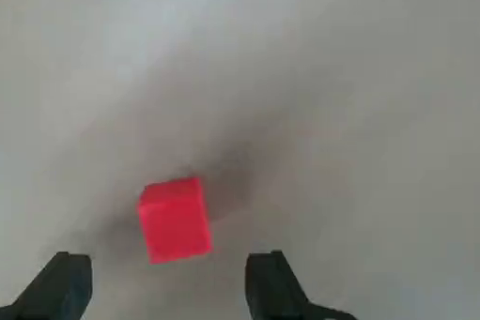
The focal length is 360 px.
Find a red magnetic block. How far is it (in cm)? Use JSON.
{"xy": [174, 220], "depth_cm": 19.4}
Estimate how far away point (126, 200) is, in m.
0.231
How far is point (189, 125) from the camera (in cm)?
22.1
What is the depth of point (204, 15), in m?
0.208
